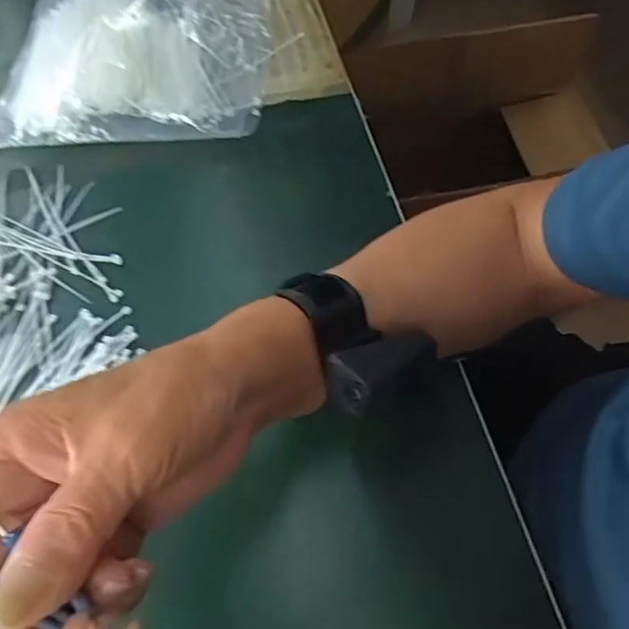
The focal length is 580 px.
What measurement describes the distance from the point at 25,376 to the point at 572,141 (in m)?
1.14

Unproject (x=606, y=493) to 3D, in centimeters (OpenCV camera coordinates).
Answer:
(16.6, 10.0, 32.3)

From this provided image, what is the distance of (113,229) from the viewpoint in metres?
0.52

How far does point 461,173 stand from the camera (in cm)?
119.6

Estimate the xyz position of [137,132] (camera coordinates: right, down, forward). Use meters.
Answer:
(-0.144, -0.153, 0.481)

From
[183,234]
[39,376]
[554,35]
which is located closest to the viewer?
[39,376]

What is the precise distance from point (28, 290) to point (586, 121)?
110.3 centimetres

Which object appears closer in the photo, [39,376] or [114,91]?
[39,376]

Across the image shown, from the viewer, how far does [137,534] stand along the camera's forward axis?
0.864 feet

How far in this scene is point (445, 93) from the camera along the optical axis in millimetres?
1023

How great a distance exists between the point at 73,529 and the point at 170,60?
1.369 ft

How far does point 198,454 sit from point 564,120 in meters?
1.13

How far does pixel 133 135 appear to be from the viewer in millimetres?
480

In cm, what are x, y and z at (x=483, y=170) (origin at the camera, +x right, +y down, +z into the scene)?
(36.5, -31.1, 119.7)

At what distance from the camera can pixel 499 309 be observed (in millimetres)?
352

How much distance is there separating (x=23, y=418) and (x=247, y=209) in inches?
12.92

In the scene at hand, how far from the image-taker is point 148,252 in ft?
1.75

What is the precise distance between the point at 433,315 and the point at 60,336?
0.850ft

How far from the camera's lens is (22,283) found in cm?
42.5

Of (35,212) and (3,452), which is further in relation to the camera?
(35,212)

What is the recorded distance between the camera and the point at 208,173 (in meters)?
0.49

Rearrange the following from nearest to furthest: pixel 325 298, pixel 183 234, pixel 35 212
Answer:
1. pixel 325 298
2. pixel 35 212
3. pixel 183 234
